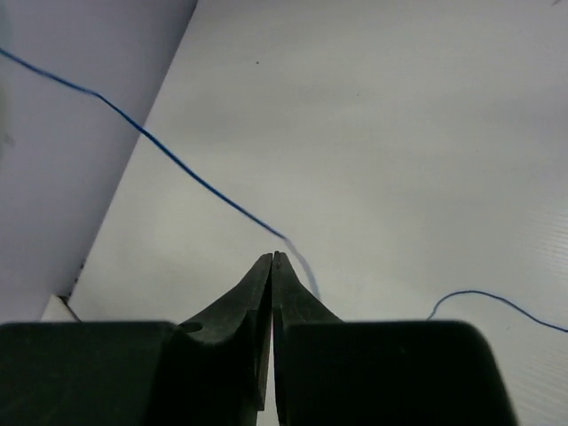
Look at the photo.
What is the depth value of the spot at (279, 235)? roughly 38.2cm
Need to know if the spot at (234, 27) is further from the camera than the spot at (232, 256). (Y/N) Y
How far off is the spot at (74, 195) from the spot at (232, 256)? roughly 45.8cm
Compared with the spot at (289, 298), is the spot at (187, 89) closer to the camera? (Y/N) N
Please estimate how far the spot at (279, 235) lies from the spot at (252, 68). roughly 27.9cm
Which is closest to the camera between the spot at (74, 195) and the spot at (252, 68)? the spot at (252, 68)
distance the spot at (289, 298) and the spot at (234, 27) roughly 61.4cm
